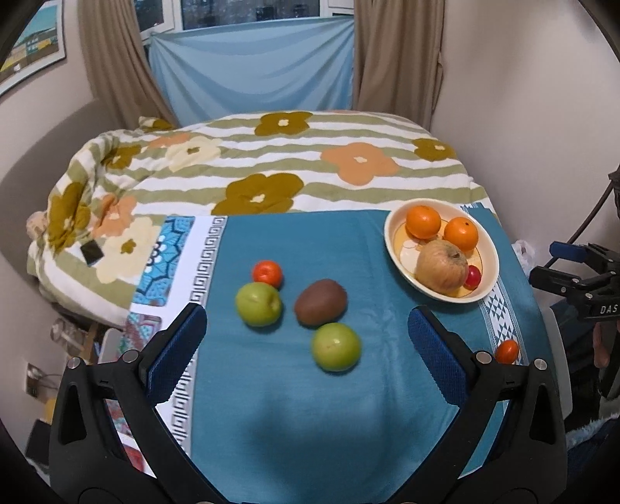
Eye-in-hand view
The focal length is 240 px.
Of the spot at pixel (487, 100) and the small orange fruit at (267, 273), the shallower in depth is the small orange fruit at (267, 273).
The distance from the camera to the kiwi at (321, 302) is ten inches.
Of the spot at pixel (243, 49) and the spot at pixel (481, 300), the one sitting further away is the spot at pixel (243, 49).
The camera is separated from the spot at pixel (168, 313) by eleven inches.
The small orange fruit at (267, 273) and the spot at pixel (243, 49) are fifty-seven inches apart.
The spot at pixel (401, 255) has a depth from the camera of thirteen inches.
